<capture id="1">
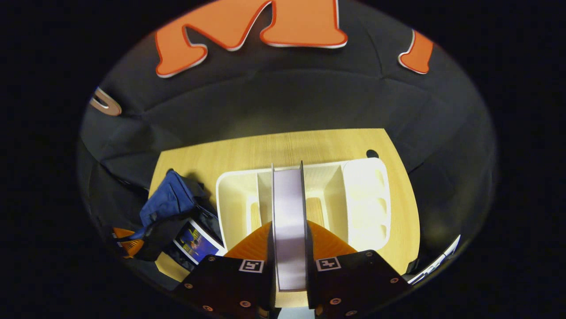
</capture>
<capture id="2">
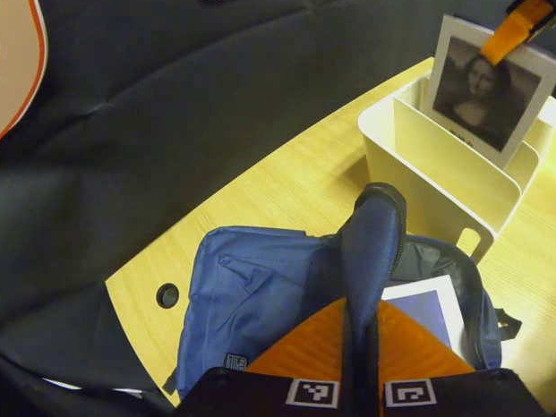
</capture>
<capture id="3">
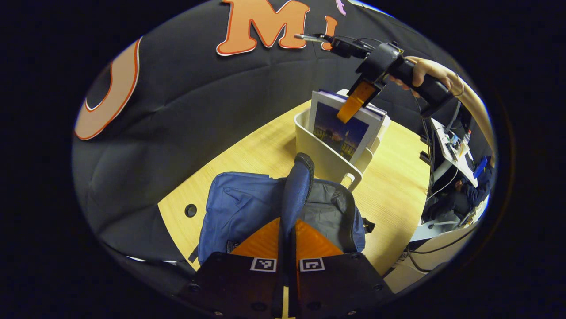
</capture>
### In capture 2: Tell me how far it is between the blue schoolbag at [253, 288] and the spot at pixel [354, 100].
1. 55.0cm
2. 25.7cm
1.

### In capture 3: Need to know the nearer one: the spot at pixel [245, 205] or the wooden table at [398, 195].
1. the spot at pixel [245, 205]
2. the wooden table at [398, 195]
1.

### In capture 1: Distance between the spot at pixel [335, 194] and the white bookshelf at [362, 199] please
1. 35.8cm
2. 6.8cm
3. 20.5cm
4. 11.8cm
2.

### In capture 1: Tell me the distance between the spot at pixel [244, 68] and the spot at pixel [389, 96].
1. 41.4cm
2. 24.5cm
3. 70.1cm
1.

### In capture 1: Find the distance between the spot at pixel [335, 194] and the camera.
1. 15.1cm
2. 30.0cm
2.

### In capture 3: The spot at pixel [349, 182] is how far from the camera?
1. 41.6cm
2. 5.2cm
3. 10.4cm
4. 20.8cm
1.

